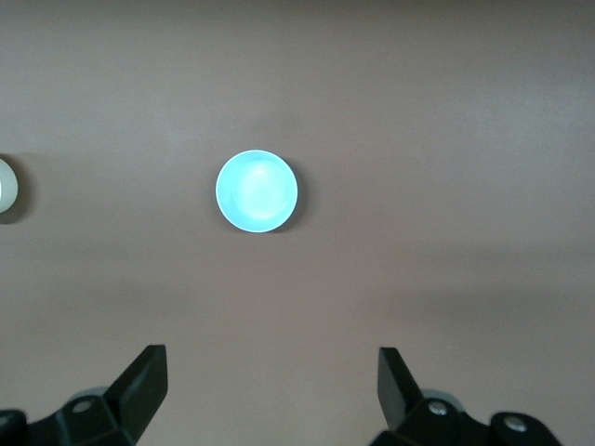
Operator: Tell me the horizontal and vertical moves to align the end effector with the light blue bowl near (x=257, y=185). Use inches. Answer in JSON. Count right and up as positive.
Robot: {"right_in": -2.0, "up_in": 2.9}
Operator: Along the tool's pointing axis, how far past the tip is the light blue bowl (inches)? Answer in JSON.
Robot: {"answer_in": 15.8}
